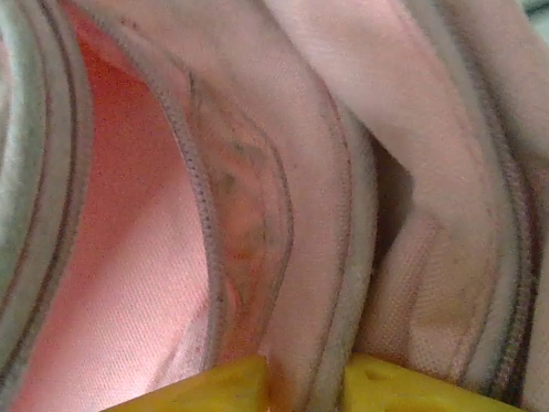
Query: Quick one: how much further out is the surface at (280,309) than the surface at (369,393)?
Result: Approx. 2.3 centimeters.
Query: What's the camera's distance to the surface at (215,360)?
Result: Approx. 10.2 centimeters.
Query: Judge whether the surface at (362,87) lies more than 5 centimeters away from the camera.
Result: Yes.
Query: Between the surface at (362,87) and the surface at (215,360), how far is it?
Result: Approx. 6.9 centimeters.
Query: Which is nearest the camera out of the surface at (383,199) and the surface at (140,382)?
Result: The surface at (383,199).
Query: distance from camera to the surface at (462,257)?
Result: Approx. 7.6 centimeters.
